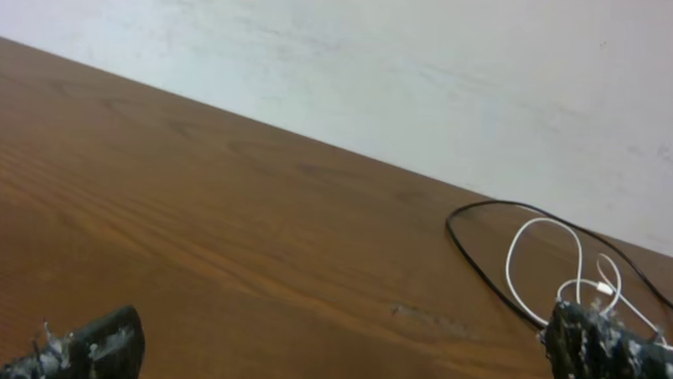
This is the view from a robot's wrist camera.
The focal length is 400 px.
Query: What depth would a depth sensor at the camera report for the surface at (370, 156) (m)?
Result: Approx. 0.632 metres.
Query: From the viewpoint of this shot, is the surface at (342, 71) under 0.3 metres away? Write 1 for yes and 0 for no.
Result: 0
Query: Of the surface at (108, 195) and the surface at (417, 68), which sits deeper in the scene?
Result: The surface at (417, 68).
